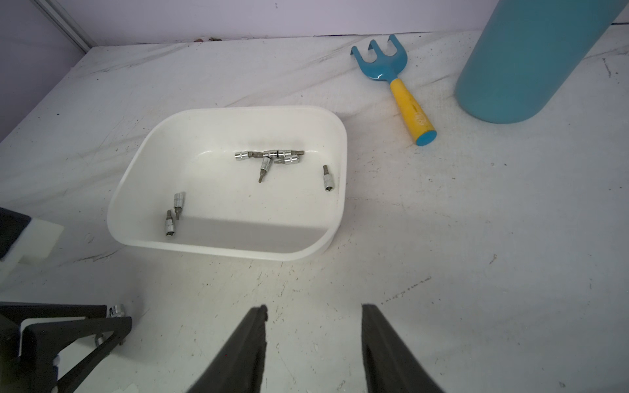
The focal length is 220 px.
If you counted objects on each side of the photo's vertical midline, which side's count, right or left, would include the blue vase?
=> right
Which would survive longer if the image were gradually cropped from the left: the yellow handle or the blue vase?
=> the blue vase
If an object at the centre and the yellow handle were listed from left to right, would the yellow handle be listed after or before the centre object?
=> after
